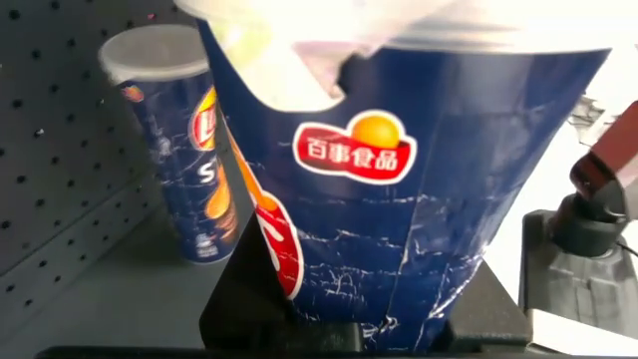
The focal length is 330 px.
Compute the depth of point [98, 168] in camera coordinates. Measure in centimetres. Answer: 28.2 cm
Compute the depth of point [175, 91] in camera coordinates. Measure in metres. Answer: 0.194 m
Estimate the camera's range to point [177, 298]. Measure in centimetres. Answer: 29.8 cm
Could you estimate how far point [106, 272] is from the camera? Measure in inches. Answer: 12.1 in
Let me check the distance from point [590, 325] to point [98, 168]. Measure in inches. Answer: 23.0 in
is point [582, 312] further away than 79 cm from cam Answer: no
